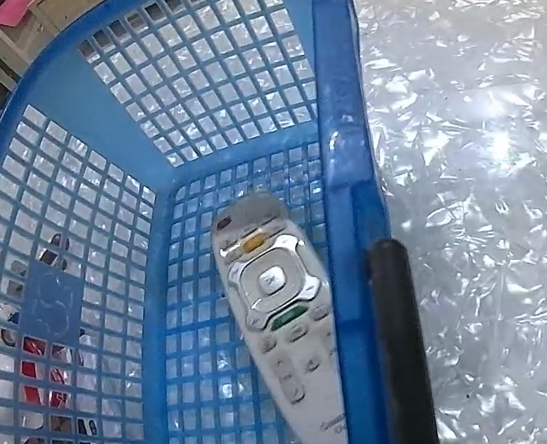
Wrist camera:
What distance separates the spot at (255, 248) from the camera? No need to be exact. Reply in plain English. The distance from the camera to the spot at (255, 248) comes out to 217mm.
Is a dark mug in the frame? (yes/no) no
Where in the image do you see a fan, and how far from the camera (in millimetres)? This image doesn't seem to have a fan in it.
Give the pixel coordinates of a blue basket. (344, 162)
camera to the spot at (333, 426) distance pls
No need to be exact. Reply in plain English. The image puts the spot at (333, 426) at a depth of 158mm.
